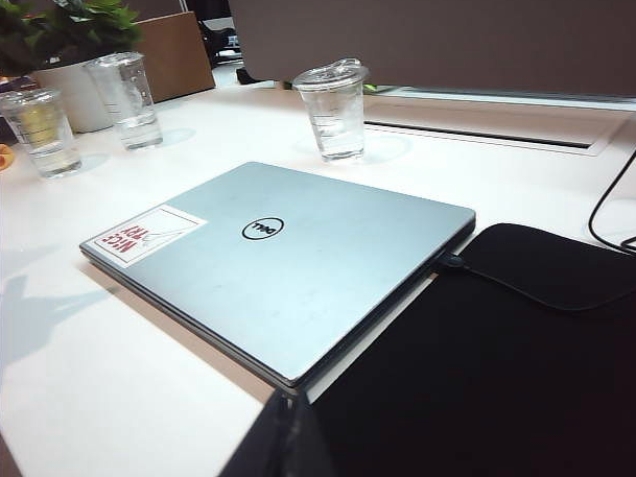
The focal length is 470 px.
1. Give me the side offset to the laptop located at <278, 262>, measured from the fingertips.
About 4.4 centimeters to the left.
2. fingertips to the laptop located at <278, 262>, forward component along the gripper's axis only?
Roughly 25.2 centimeters ahead of the tips.
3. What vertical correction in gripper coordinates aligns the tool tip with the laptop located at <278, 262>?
It's 14.7 centimeters down.
